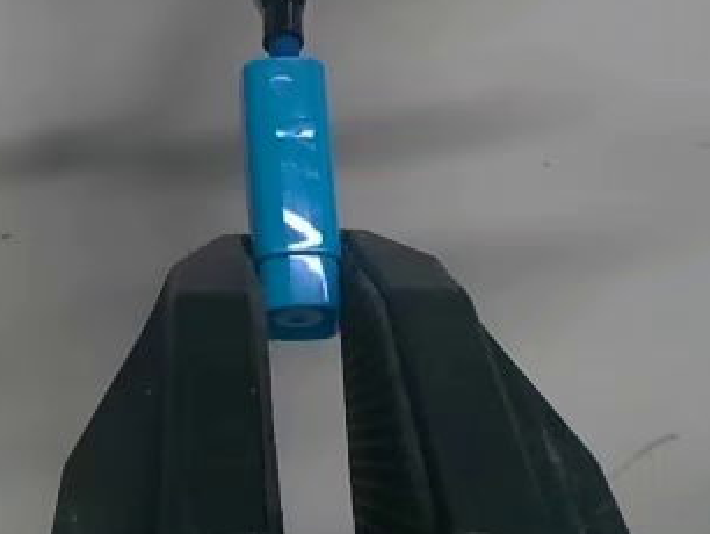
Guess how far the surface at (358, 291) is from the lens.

Close to 91 mm.

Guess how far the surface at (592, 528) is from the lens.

Close to 68 mm.

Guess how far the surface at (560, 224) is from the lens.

Close to 185 mm.

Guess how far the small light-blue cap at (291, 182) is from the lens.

Close to 104 mm.

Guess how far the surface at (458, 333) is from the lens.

Close to 79 mm.

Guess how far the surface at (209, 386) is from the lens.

Close to 71 mm.

